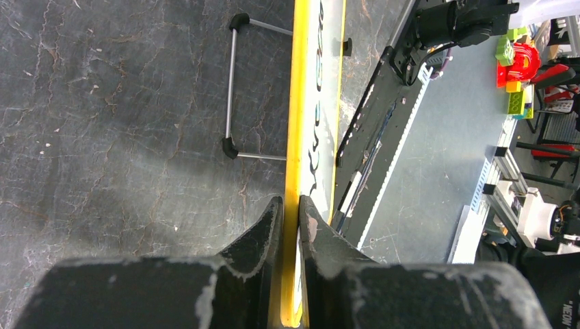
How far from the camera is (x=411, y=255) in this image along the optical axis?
22.95 inches

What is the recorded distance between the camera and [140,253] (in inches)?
11.36

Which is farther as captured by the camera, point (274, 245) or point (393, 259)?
point (393, 259)

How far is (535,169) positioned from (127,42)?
3.42 meters

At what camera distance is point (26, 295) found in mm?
240

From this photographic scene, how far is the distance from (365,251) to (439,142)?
28.8 cm

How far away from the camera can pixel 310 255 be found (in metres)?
0.08

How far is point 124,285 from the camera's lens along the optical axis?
0.03m

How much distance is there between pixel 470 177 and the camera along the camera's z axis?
715 mm

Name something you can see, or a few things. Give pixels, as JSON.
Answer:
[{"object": "wire stand", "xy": [231, 88]}]

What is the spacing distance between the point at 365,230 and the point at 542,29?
95.1 cm

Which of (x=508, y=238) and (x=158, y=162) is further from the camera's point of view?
(x=508, y=238)

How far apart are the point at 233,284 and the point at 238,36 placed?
1.105 ft

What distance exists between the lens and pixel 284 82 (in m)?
0.37

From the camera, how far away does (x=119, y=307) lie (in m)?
0.03

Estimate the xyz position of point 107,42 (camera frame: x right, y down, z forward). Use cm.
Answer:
(-16.4, -10.8, 25.6)

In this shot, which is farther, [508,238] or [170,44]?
[508,238]

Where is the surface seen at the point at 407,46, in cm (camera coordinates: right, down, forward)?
(19.3, -20.3, 50.1)
